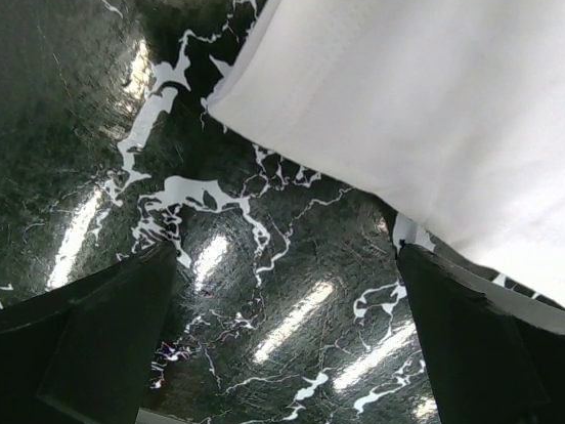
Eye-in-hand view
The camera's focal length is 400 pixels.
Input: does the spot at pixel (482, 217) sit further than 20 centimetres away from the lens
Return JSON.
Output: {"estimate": false}
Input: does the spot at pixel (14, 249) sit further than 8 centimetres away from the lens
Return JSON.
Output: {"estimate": true}
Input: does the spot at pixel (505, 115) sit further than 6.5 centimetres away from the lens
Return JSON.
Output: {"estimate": true}
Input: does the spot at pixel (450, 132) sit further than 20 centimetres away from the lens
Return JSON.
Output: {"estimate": false}
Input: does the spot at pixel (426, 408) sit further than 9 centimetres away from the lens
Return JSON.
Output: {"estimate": true}
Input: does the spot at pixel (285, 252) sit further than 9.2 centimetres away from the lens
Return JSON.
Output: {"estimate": true}
